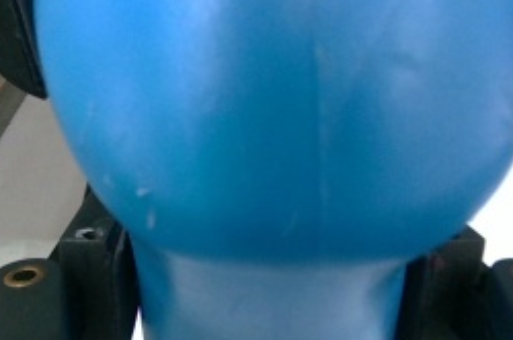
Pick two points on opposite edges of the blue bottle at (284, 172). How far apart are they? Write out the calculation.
True size ≈ 4.9 cm
Edges: (83, 172), (505, 172)
Size in pixels = 505 - 83 = 422 px
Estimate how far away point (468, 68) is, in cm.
4.4
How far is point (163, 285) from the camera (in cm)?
6.7
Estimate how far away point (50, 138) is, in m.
1.43
